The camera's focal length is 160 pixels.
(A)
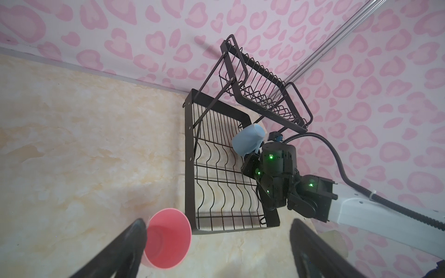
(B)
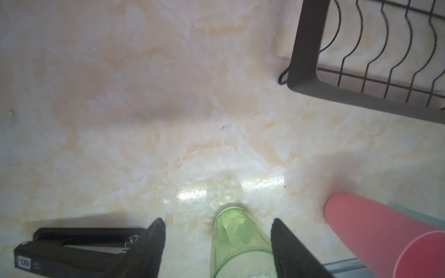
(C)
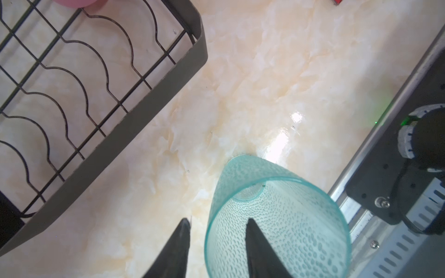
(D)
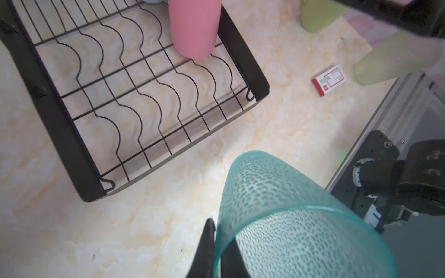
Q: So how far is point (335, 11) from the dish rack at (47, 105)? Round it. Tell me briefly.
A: roughly 49 centimeters
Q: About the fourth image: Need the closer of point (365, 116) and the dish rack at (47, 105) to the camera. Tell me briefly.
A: That's the dish rack at (47, 105).
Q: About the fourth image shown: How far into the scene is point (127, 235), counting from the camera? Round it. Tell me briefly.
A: 24 centimeters, roughly.
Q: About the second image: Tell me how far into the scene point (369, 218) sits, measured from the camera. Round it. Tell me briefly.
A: 19 centimeters or so.
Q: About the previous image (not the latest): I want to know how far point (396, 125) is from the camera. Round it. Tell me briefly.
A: 18 centimeters or so.
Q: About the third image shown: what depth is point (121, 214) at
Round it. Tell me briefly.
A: Roughly 21 centimeters from the viewpoint.
